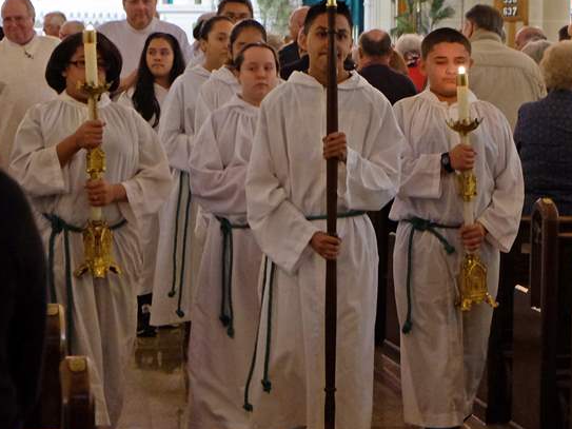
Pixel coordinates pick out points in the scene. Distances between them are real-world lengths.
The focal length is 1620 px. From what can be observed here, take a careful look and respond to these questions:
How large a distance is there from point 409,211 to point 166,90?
9.18 feet

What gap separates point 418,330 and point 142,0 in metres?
4.14

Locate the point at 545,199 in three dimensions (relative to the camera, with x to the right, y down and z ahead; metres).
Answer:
(1.05, -0.06, 6.57)

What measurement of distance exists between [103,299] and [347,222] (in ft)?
3.15

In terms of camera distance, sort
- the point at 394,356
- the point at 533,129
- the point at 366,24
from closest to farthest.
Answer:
the point at 533,129 → the point at 394,356 → the point at 366,24

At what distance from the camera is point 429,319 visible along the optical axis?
6.17 meters

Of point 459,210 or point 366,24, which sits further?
point 366,24

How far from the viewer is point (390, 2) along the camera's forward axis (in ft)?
73.2

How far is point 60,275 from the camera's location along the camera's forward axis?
6.01 metres

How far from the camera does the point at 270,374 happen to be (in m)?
6.01

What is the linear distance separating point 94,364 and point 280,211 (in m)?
0.88

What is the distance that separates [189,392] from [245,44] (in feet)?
5.19

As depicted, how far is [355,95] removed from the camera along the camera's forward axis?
19.6 feet

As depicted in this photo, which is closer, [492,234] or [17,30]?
[492,234]

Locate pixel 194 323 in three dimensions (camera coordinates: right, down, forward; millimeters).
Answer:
(-387, 458, 6877)

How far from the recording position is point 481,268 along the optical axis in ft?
20.0

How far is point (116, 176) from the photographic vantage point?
6.12 metres

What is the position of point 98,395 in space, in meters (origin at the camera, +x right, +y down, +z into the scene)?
(-0.66, 0.64, 5.74)

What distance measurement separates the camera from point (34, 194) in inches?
236

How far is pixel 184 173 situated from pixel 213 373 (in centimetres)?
194

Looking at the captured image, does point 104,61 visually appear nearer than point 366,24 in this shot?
Yes

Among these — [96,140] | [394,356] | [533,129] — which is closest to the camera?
[96,140]

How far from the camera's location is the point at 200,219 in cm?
800
